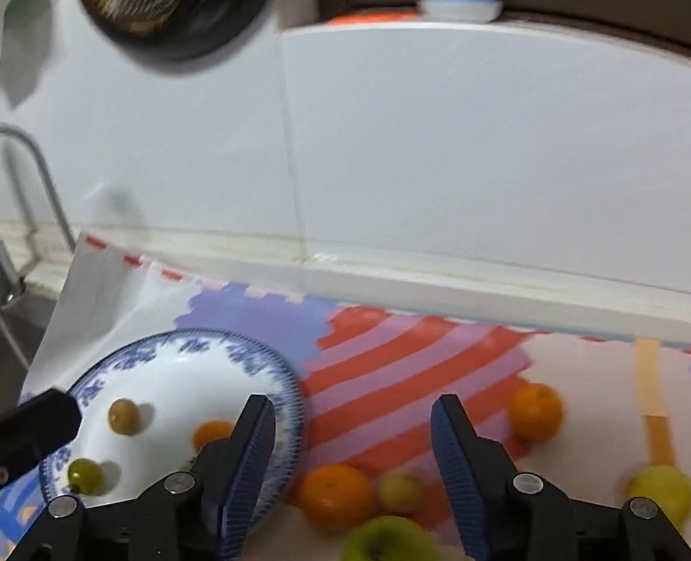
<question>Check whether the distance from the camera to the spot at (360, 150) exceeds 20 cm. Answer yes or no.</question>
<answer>yes</answer>
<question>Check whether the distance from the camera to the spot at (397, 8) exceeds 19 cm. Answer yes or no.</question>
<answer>yes</answer>
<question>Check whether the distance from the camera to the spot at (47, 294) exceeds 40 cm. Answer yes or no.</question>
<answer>yes</answer>
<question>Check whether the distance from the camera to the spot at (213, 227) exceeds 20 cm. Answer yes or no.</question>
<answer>yes</answer>
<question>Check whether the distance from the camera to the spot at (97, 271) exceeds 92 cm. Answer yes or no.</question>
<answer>no</answer>
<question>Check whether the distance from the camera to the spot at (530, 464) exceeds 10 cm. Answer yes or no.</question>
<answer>yes</answer>
